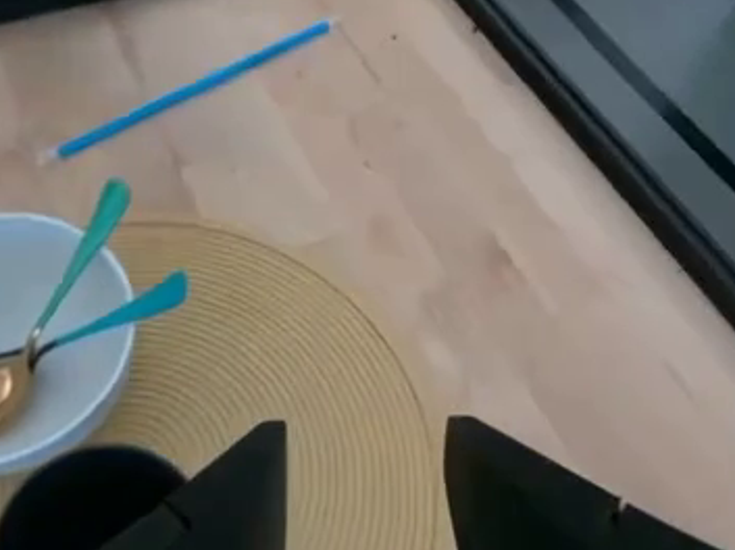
- If this photo were cropped to just its right half, would most of the blue handle at <159, 301> survive the crop?
A. no
B. yes
- A
- Should a stitched panorama frame go on the left or right edge to reveal more space on the blue handle at <159, 301>'s side of the gripper?
A. left
B. right
- A
